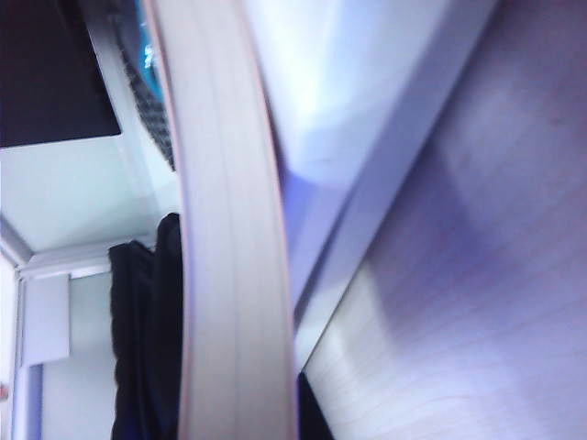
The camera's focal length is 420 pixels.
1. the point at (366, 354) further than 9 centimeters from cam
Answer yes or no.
yes
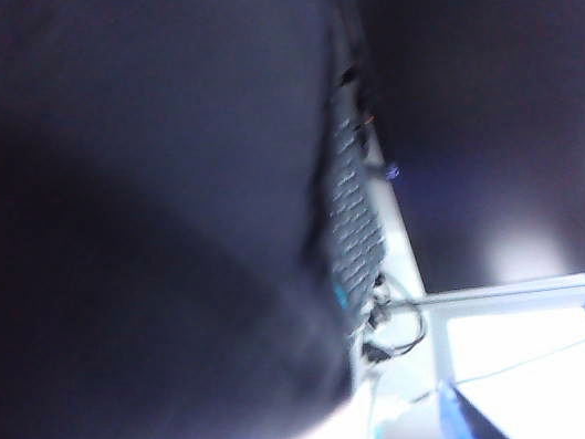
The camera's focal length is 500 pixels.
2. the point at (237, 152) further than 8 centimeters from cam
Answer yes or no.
yes
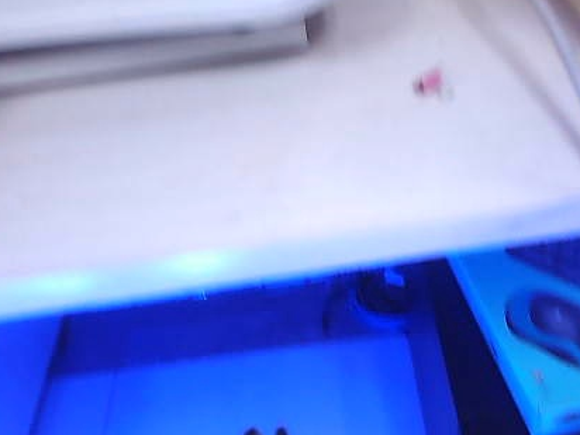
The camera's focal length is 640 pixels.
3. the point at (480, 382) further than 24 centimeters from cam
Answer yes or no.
yes
